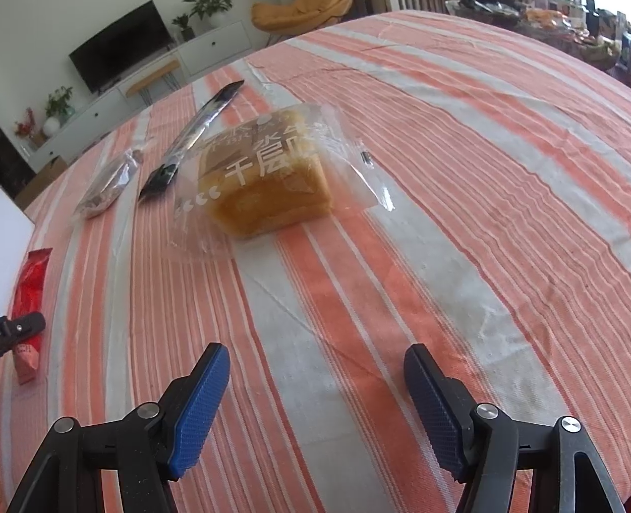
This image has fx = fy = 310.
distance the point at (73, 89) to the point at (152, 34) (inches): 34
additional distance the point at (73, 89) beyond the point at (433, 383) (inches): 69
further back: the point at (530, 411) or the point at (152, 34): point at (152, 34)
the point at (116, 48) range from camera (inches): 71
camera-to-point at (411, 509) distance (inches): 3
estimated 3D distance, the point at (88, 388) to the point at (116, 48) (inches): 116
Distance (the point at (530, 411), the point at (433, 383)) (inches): 2
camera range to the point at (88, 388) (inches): 6
